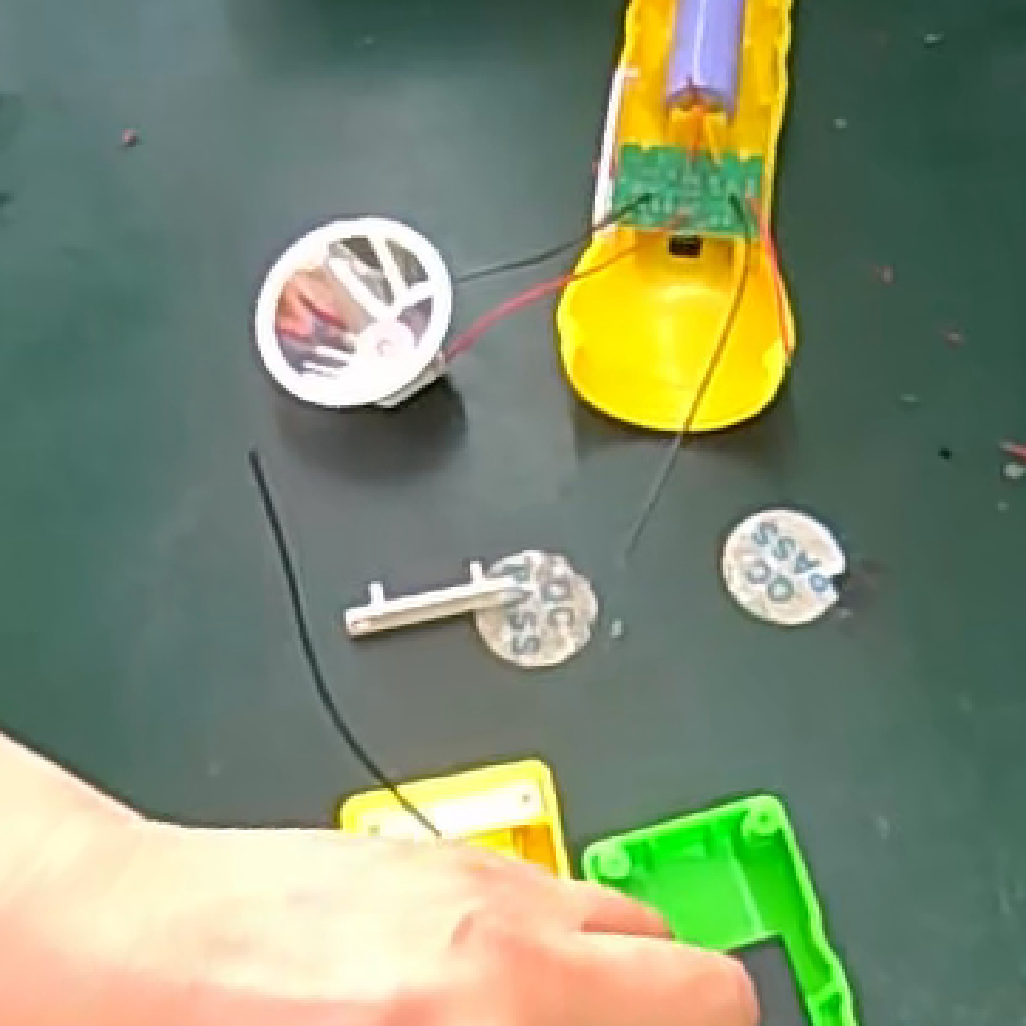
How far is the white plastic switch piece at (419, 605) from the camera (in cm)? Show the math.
Edges: (343, 619), (512, 583)
Actual size ≈ 3.8 cm
Apparent size = sqrt((512 - 343)^2 + (619 - 583)^2) = 173 px
Focal length ≈ 1660 px
Depth = focal length * actual size / apparent size = 1660 * 3.8 / 173 = 36.5 cm
